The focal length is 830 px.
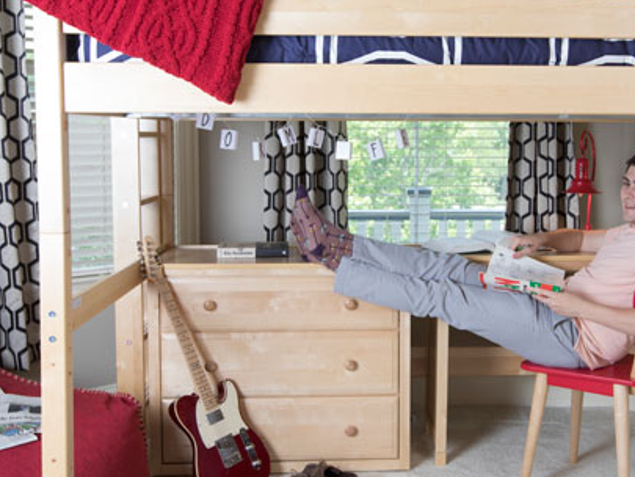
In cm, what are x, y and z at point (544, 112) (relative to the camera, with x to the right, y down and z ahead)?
(56, -31, 199)

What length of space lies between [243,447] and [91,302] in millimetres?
824

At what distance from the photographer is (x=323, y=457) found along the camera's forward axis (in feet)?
9.61

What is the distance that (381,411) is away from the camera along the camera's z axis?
2909 mm

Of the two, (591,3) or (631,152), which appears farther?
(631,152)

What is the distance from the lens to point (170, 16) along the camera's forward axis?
1.91m

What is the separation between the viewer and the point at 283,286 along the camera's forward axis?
2.88m

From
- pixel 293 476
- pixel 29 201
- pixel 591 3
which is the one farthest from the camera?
pixel 29 201

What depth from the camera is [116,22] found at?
191 centimetres

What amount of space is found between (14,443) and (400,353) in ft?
4.05

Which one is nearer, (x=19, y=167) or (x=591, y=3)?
(x=591, y=3)

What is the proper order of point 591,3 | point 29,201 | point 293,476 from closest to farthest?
point 591,3 → point 293,476 → point 29,201

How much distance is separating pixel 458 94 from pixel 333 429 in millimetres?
1390

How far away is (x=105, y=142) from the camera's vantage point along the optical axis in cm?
365

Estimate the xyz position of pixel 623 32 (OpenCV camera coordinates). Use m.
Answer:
(0.74, -0.50, 1.95)

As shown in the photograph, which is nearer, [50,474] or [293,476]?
[50,474]

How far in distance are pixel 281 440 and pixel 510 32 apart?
1.63 m

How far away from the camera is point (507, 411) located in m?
3.63

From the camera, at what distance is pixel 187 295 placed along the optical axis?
113 inches

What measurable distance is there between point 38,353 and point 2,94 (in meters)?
0.97

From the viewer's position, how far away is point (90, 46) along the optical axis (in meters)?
2.03

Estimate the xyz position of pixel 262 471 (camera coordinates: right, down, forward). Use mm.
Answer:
(-177, 772, 2824)

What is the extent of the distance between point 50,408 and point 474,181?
222cm
